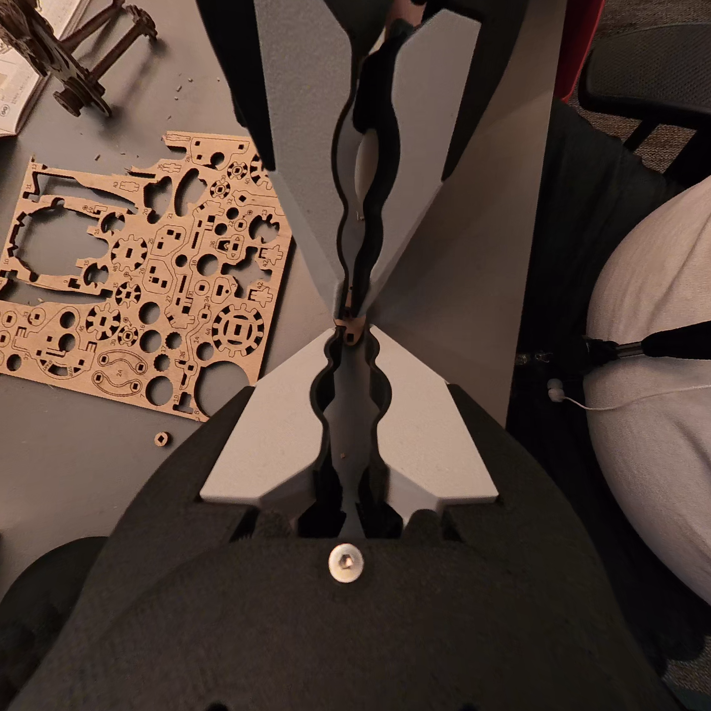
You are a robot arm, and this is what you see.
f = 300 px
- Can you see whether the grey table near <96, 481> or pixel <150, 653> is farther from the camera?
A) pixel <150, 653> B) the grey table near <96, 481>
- B
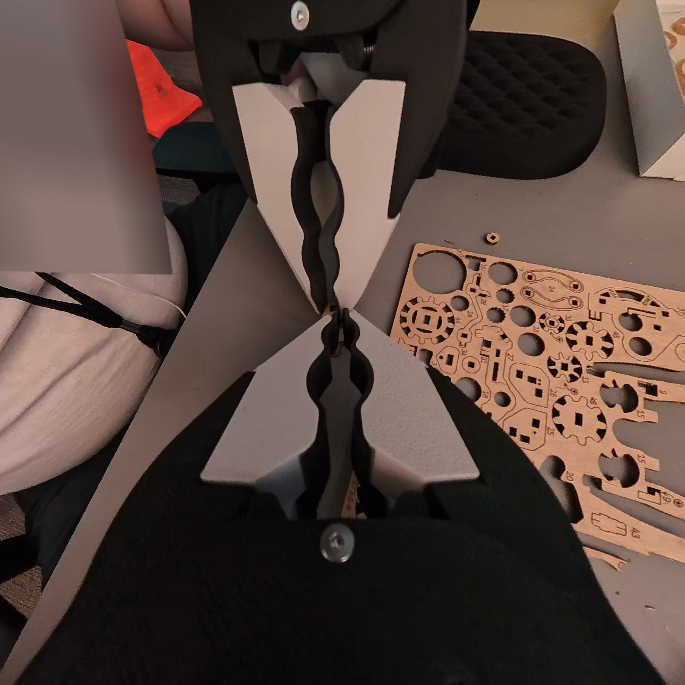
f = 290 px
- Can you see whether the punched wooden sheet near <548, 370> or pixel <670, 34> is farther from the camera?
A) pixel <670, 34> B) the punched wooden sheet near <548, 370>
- A
